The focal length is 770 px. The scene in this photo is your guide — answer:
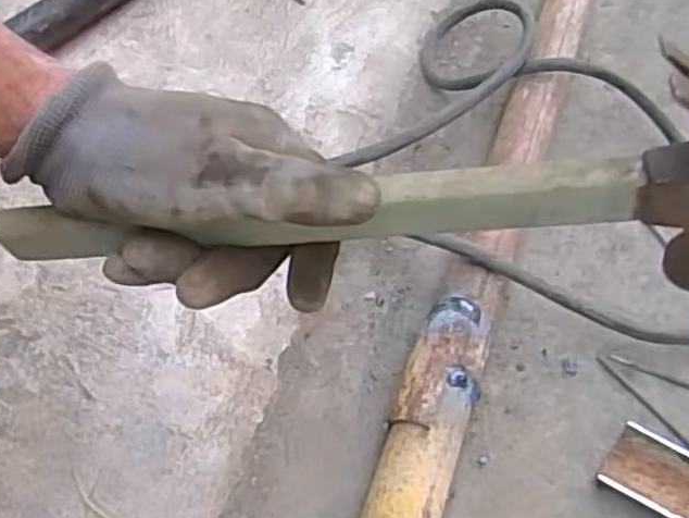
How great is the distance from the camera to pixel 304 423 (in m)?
0.562

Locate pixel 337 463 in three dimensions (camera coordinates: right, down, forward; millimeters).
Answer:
(-5, 143, 543)

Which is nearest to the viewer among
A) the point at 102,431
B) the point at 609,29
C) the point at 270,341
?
the point at 102,431

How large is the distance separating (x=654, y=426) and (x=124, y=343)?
38.7cm

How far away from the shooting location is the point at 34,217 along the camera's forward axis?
1.123ft

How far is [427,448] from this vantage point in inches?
19.76

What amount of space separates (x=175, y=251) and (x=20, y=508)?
0.818 ft

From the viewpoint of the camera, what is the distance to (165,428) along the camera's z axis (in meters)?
0.529

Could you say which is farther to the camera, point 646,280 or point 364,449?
point 646,280

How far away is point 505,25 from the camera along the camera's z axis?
88.1 cm

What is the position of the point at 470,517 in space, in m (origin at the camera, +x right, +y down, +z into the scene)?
(0.085, 0.176, 0.526)

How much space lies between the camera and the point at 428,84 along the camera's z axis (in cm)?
80.0

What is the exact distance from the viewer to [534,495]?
533mm

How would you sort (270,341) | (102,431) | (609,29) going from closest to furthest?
(102,431) → (270,341) → (609,29)

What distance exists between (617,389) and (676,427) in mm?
48

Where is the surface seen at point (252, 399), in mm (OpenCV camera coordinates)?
(-67, 103, 563)

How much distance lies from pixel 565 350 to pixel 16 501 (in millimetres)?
405

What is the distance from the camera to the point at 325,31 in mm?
771

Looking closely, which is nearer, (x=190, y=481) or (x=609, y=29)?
(x=190, y=481)

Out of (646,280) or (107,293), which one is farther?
(646,280)

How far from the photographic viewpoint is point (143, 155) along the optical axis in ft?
0.946

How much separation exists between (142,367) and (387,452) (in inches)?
7.13

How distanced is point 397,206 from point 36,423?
32.3 cm
